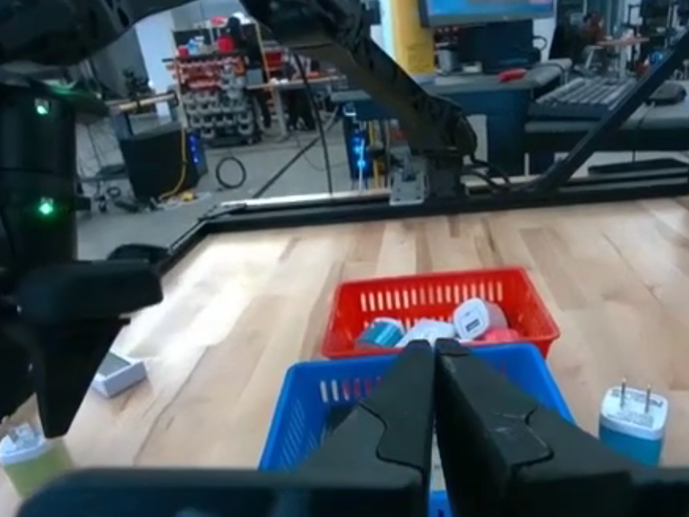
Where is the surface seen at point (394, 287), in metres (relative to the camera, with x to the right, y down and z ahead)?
(0.042, 0.024, 0.419)

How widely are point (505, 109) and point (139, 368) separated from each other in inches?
32.28

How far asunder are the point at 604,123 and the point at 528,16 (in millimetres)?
737

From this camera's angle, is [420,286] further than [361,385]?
Yes

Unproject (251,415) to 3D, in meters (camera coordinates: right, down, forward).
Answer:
(-0.066, 0.113, 0.373)

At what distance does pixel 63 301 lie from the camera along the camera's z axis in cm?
26.6

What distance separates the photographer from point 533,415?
0.07 metres

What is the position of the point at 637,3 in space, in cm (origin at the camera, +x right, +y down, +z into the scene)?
(238.9, -207.7, 397.7)

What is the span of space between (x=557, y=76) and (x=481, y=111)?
24.0cm

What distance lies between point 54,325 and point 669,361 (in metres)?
0.40

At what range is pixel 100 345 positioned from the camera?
321mm

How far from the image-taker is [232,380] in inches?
16.45

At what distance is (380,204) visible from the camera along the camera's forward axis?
0.76 meters

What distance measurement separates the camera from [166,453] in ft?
1.15

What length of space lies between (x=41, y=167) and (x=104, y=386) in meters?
0.19

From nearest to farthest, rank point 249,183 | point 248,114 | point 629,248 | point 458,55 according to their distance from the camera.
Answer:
point 629,248 → point 458,55 → point 249,183 → point 248,114

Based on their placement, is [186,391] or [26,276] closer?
[26,276]

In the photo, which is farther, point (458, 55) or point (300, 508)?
point (458, 55)

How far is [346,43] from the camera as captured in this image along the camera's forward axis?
514 mm

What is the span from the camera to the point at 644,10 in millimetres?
3958

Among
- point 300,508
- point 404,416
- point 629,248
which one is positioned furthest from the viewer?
point 629,248

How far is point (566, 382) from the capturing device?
1.156 ft

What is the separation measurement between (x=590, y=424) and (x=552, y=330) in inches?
2.60
